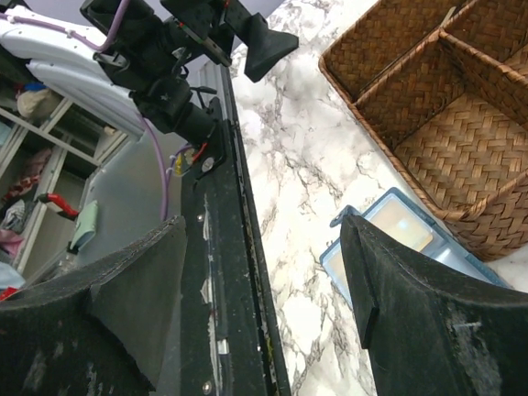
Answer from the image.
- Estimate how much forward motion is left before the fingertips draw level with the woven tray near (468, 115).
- 17.5 cm
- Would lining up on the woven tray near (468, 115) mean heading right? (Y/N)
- Y
